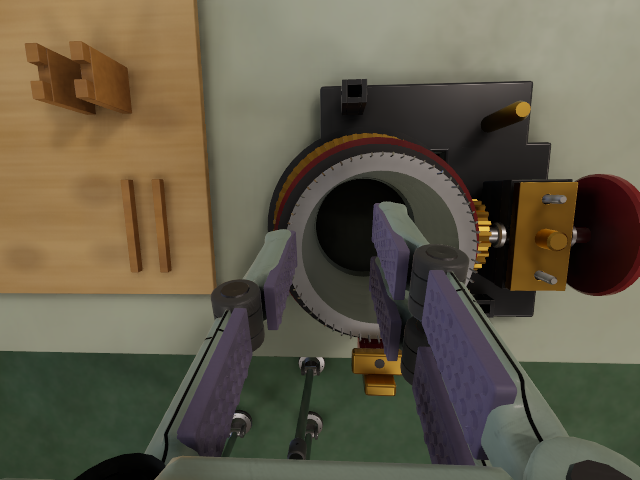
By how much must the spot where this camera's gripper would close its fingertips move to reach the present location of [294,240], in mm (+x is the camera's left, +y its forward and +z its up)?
(17, 12, 11)

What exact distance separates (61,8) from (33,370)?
1.486 meters

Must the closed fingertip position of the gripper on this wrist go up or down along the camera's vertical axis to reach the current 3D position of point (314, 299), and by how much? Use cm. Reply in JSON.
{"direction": "down", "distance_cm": 2.5}

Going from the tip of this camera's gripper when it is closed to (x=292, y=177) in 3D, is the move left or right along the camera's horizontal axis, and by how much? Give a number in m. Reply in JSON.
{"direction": "left", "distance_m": 0.030}

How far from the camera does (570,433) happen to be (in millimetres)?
1149

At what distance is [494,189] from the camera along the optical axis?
25.5 cm

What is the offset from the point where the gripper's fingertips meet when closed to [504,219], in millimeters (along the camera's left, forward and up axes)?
(-135, 110, 27)

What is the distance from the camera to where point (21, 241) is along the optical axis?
1.042 feet

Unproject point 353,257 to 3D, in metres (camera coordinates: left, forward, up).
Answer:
(-0.034, 0.314, -0.018)

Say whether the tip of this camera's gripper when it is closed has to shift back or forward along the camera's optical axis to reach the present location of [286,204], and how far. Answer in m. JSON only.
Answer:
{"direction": "forward", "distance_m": 0.070}

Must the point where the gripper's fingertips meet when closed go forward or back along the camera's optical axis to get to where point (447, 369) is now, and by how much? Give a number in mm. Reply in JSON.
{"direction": "back", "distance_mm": 63}

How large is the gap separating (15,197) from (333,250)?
31.9cm

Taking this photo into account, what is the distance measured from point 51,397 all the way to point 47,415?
0.086 m

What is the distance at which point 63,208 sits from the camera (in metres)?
0.310

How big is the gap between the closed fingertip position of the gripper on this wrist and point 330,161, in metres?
0.088

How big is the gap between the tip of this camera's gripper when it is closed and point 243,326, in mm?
52

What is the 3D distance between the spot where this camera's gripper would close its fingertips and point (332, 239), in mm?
183

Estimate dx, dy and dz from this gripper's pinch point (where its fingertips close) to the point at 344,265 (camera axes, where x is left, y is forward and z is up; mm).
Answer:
(-19, 186, -15)

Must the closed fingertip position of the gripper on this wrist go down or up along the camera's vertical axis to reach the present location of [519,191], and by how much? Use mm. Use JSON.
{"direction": "up", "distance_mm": 46}

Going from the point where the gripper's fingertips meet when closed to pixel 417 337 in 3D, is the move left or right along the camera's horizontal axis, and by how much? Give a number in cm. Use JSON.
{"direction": "right", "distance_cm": 2.4}
